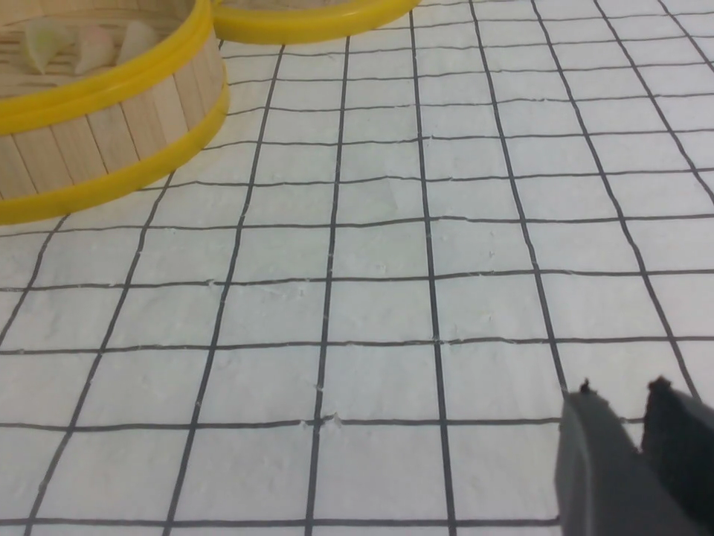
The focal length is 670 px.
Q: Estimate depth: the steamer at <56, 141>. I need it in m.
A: About 0.351 m.
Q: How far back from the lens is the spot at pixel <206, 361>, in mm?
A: About 287 mm.
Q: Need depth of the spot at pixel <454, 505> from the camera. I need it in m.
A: About 0.231 m.
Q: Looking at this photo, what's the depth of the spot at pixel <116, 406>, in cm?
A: About 27.3 cm.
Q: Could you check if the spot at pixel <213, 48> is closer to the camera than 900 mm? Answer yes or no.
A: Yes.
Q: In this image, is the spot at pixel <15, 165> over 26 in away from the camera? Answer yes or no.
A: No.
